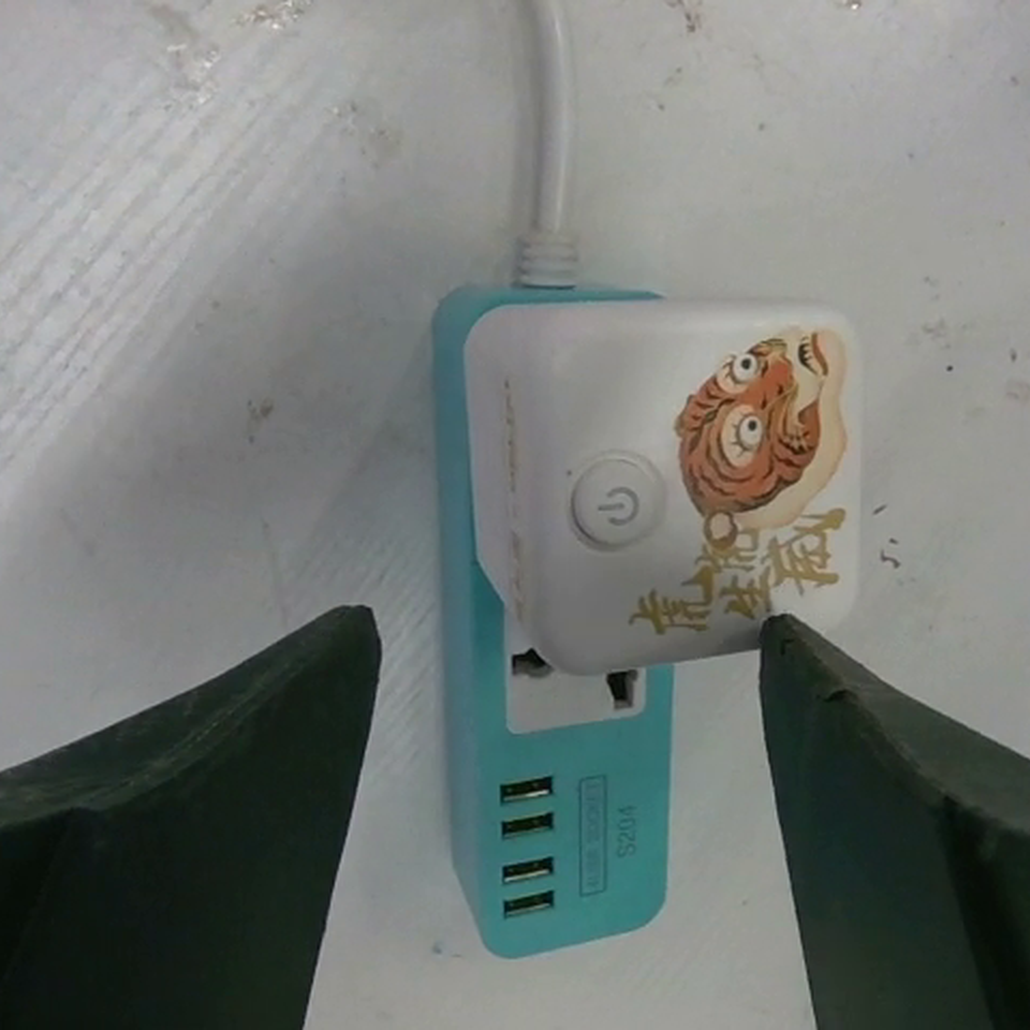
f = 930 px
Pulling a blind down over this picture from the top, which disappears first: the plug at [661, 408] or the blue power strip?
the plug
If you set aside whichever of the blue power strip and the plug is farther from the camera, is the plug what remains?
yes
